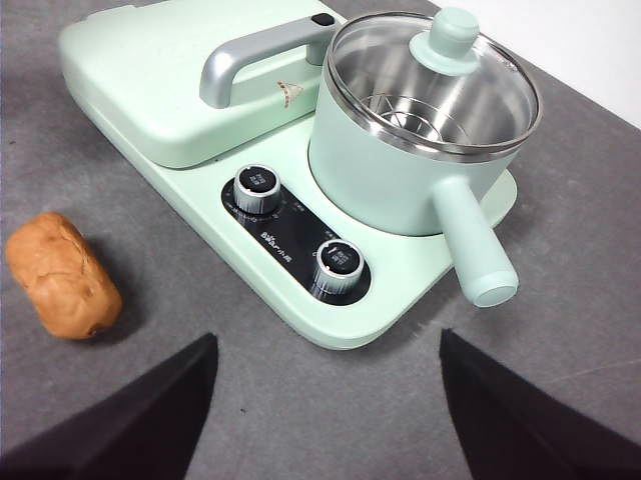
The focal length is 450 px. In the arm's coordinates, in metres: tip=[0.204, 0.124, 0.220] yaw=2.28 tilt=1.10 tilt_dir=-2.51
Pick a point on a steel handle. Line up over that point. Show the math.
Steel handle: pixel (258, 55)
Where the gripper would land: below the image
Gap right in the image ≈ -0.045 m
Gap up in the image ≈ 0.268 m
Image right, in the arm's axes = (cos(yaw), sin(yaw)) = (cos(2.28), sin(2.28)) = (-0.651, 0.759)
Image up, in the arm's axes = (-sin(yaw), cos(yaw)) = (-0.759, -0.651)
Move = gap right × image right + gap up × image up = -0.045 × (-0.651, 0.759) + 0.268 × (-0.759, -0.651) = (-0.174, -0.209) m
Target = tip + move = (0.204, 0.124) + (-0.174, -0.209) = (0.030, -0.085) m
Distance to move = √((-0.174)² + (-0.209)²) = 0.272 m
Already lined up (within 0.02 m)? 0.272 ≥ 0.02, so no
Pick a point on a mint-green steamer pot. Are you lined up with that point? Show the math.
Mint-green steamer pot: pixel (400, 173)
Where the gripper would land: below the image
Gap right in the image ≈ 0.059 m
Gap up in the image ≈ 0.171 m
Image right, in the arm's axes = (cos(yaw), sin(yaw)) = (cos(2.28), sin(2.28)) = (-0.651, 0.759)
Image up, in the arm's axes = (-sin(yaw), cos(yaw)) = (-0.759, -0.651)
Move = gap right × image right + gap up × image up = 0.059 × (-0.651, 0.759) + 0.171 × (-0.759, -0.651) = (-0.168, -0.067) m
Target = tip + move = (0.204, 0.124) + (-0.168, -0.067) = (0.036, 0.057) m
Distance to move = √((-0.168)² + (-0.067)²) = 0.181 m
Lined up (within 0.02 m)? 0.181 ≥ 0.02, so no
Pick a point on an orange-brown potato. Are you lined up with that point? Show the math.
Orange-brown potato: pixel (63, 275)
Where the gripper would land: below the image
Gap right in the image ≈ -0.147 m
Gap up in the image ≈ 0.113 m
Image right, in the arm's axes = (cos(yaw), sin(yaw)) = (cos(2.28), sin(2.28)) = (-0.651, 0.759)
Image up, in the arm's axes = (-sin(yaw), cos(yaw)) = (-0.759, -0.651)
Move = gap right × image right + gap up × image up = -0.147 × (-0.651, 0.759) + 0.113 × (-0.759, -0.651) = (0.010, -0.185) m
Target = tip + move = (0.204, 0.124) + (0.010, -0.185) = (0.214, -0.061) m
Distance to move = √(0.010² + (-0.185)²) = 0.185 m
Lined up (within 0.02 m)? 0.185 ≥ 0.02, so no
